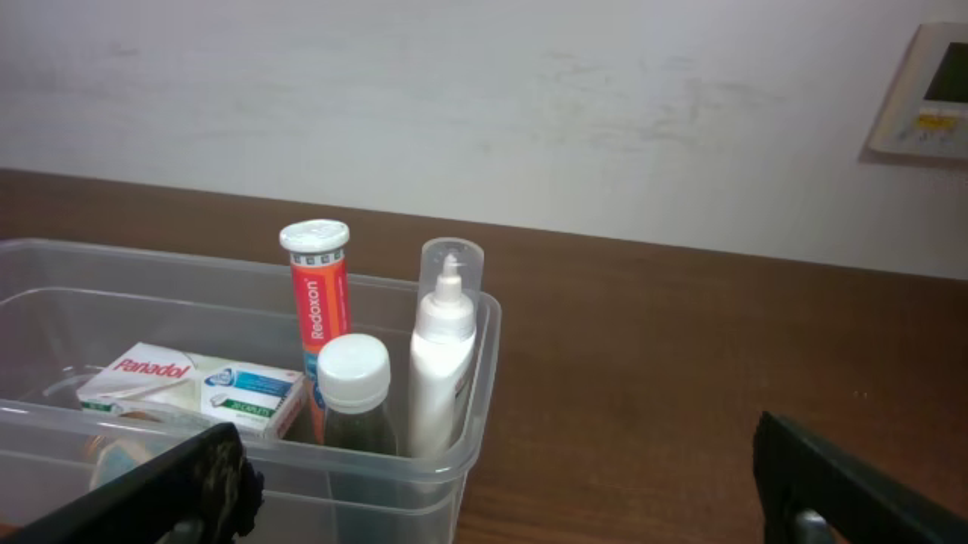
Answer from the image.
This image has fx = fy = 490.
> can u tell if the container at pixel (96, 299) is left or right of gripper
left
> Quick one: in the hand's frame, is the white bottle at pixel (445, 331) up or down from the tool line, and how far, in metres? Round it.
down by 0.06 m
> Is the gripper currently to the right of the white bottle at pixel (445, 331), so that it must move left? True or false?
true
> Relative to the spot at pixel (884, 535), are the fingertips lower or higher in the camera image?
higher
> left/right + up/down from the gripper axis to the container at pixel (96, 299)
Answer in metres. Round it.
left by 0.26 m, down by 0.08 m
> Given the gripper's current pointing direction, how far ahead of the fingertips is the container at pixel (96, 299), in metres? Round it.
0.21 m
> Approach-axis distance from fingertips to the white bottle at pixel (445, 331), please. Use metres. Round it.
0.13 m
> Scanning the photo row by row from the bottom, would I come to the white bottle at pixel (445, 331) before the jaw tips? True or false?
false
